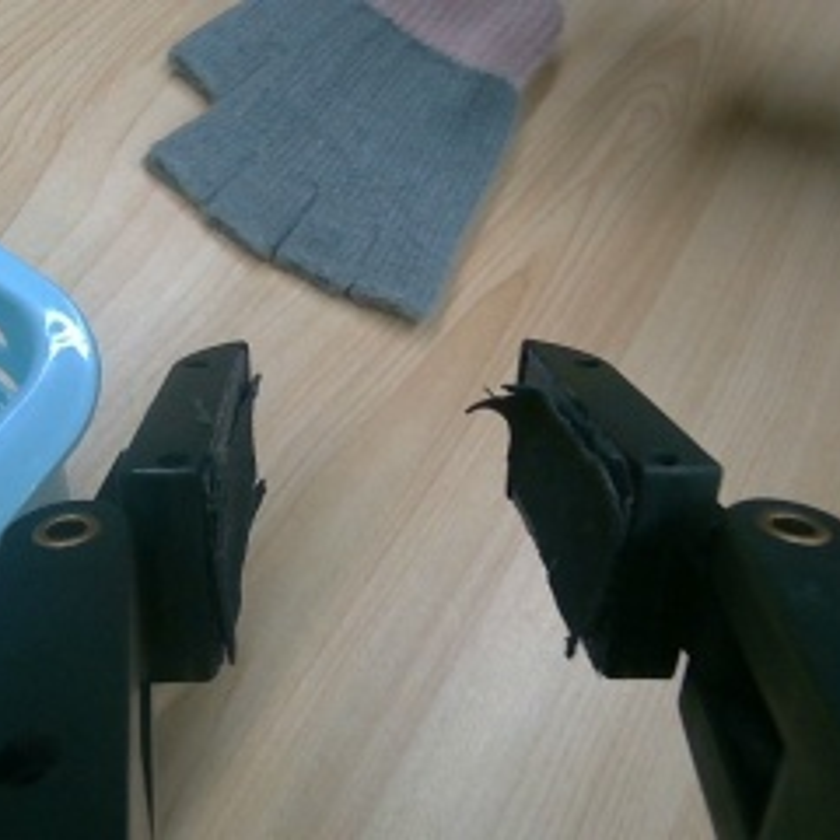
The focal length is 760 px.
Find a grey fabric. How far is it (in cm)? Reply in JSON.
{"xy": [334, 166], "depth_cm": 23.3}
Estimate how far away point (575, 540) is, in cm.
8.7
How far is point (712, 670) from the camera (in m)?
0.073
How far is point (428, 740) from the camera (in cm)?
17.1
